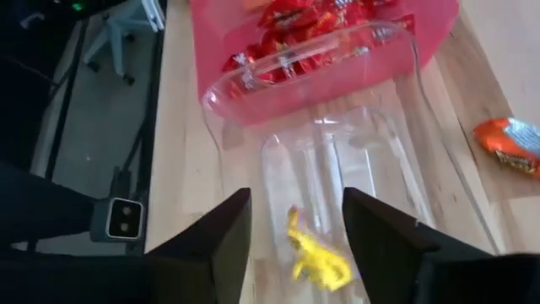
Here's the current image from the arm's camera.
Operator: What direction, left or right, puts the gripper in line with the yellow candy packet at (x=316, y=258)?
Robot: Right
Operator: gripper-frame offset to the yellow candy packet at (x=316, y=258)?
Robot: Right by 0.024 m, down by 0.108 m and forward by 0.086 m
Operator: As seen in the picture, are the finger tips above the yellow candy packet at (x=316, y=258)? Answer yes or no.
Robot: Yes
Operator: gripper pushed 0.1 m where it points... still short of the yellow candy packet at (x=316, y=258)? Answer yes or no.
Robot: No
